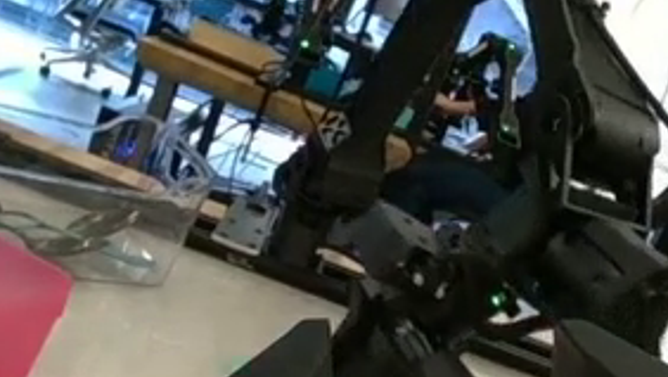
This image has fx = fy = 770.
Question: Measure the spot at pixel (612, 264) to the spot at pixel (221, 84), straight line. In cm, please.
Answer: 168.4 centimetres

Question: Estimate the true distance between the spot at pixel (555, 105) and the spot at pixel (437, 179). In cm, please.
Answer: 198.2 centimetres

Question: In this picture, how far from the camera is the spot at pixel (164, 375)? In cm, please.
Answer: 52.5 centimetres

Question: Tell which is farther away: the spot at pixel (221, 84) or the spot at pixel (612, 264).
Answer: the spot at pixel (221, 84)

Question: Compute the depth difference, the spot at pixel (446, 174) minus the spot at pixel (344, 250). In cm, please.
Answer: 163.1 centimetres

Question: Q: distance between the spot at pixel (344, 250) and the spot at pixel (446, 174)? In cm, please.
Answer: 167.1 centimetres

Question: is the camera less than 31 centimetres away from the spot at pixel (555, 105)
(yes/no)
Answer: no

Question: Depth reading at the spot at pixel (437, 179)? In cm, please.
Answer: 242.7 centimetres

